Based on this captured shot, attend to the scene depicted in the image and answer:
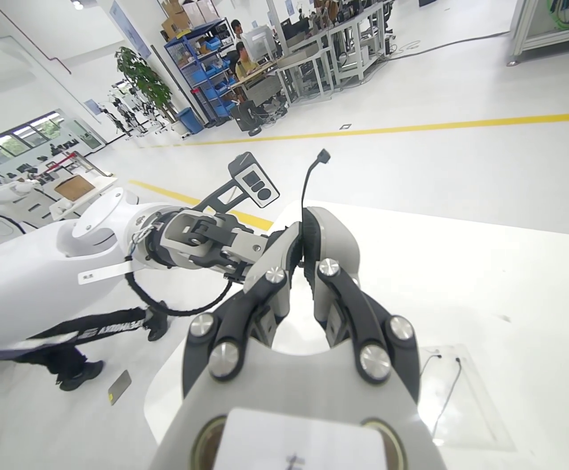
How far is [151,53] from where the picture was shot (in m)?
4.075

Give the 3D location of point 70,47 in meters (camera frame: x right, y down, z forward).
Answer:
(-5.496, -4.087, 4.618)

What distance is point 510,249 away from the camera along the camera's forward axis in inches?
13.64

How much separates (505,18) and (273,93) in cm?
365.5

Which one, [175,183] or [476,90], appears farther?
[175,183]

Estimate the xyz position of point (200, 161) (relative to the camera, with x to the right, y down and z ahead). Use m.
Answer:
(-1.786, -1.035, 3.486)

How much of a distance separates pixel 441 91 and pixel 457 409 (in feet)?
9.633

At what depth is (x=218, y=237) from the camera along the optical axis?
18.4cm

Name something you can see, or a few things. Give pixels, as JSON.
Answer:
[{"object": "black zip tie", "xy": [322, 156]}]

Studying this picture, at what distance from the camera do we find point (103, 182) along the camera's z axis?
2122 millimetres

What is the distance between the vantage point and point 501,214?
3.587ft

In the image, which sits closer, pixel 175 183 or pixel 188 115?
pixel 175 183

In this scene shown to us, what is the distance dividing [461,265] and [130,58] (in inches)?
250.93

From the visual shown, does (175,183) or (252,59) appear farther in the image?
(252,59)

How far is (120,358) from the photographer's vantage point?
134.3 centimetres

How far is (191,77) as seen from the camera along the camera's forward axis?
4384 millimetres

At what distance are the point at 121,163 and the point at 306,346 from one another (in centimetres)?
655.5

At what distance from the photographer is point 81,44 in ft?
15.348
